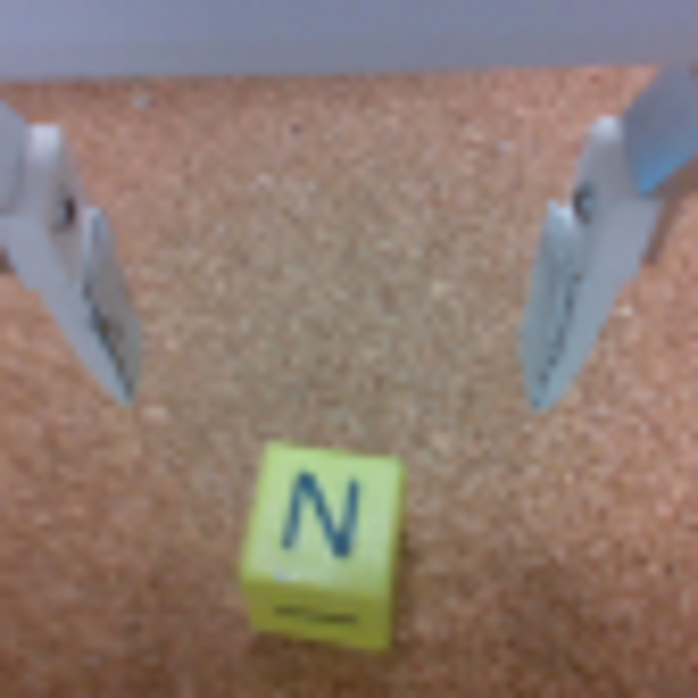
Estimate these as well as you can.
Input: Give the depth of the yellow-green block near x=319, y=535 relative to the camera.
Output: Estimated at 7.7 in.
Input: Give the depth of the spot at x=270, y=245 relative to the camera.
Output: Estimated at 11.7 in.
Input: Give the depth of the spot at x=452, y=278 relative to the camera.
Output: Estimated at 11.3 in.
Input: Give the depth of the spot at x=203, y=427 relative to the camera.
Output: Estimated at 10.1 in.
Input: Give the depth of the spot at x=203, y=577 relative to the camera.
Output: Estimated at 9.0 in.
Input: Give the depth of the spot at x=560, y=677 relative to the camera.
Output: Estimated at 8.4 in.
